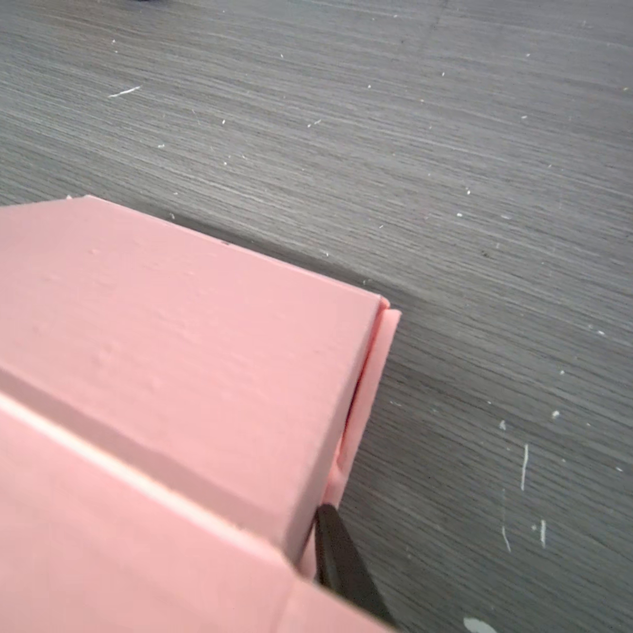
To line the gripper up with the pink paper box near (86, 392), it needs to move 3 cm to the left.
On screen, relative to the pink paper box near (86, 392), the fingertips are lower.
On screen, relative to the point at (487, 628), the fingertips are higher.
